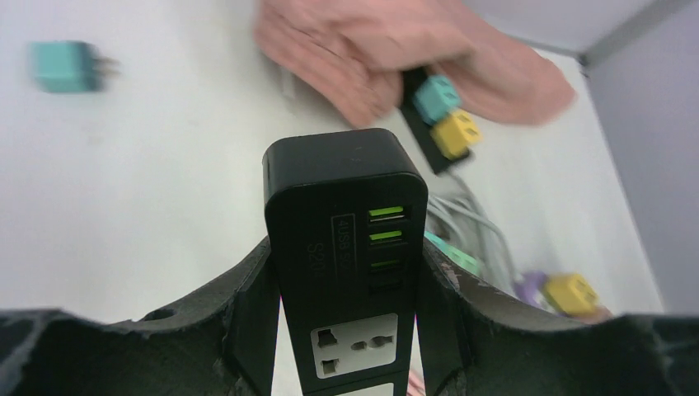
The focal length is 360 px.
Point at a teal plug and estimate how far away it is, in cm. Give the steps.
Pixel: (66, 73)
Edge pixels: (65, 41), (67, 92)
Span in pixels = √((67 − 65)² + (92 − 41)²) = 51 px
Real span ≈ 4.6 cm
Depth = focal length × real span ÷ span in pixels = 360 × 4.6 ÷ 51 = 32.5 cm
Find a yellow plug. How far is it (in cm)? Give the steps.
Pixel: (455, 132)
Edge pixels: (439, 147), (472, 120)
Span in pixels = √((472 − 439)² + (147 − 120)²) = 43 px
Real span ≈ 4.9 cm
Depth = focal length × real span ÷ span in pixels = 360 × 4.9 ÷ 43 = 41.0 cm
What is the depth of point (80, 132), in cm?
33.1
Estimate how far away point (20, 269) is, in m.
0.283
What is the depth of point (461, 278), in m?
0.099
